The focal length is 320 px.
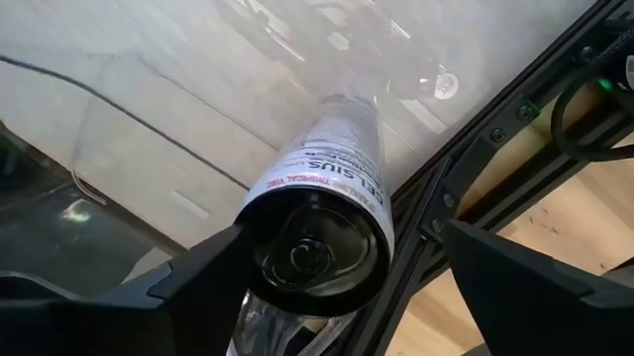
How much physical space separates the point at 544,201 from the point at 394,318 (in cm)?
15.9

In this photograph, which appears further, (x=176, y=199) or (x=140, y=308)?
(x=176, y=199)

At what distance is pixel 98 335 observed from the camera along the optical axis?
4.2cm

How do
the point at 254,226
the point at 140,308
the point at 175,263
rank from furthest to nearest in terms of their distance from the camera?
the point at 254,226, the point at 175,263, the point at 140,308

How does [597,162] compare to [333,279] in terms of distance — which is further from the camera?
[597,162]

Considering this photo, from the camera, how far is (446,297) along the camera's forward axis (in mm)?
319

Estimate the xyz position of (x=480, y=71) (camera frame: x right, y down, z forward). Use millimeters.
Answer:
(112, -76, 226)

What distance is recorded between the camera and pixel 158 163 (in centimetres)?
28.1

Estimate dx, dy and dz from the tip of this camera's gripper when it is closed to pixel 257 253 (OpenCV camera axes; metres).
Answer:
(-0.033, 0.007, 0.001)

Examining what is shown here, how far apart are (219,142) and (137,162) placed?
80mm

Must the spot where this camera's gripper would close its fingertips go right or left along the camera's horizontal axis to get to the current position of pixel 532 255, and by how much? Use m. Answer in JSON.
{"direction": "right", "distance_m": 0.040}

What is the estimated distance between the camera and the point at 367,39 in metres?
0.223

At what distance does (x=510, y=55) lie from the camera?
0.716ft

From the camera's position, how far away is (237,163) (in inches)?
10.87

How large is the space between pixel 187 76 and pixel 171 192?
0.353 feet

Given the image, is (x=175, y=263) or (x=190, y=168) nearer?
(x=175, y=263)

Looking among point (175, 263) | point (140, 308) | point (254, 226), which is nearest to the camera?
point (140, 308)

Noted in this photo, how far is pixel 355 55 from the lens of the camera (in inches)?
9.05

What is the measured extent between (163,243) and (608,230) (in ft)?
1.309

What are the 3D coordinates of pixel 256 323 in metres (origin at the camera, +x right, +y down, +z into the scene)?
(-0.060, 0.130, 0.286)

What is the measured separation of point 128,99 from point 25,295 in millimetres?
167

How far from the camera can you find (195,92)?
25.3 centimetres

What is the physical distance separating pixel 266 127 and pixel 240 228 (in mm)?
176

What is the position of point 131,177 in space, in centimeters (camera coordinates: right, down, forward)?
(-17.5, -0.1, 28.9)

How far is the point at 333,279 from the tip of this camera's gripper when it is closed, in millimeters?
18

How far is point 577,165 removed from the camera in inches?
9.18

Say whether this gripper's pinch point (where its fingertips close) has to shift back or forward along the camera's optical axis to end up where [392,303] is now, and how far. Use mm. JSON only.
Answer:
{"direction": "forward", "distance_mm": 92}
